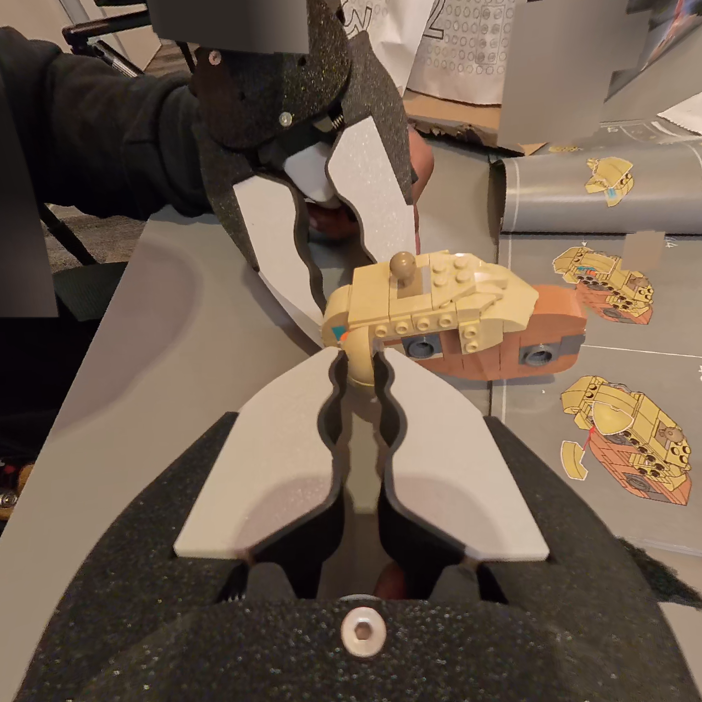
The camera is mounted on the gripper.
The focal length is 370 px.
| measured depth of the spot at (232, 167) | 18.1 cm |
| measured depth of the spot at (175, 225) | 31.6 cm |
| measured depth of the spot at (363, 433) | 18.3 cm |
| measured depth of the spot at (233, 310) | 24.8 cm |
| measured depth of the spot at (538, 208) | 22.5 cm |
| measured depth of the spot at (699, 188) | 20.3 cm |
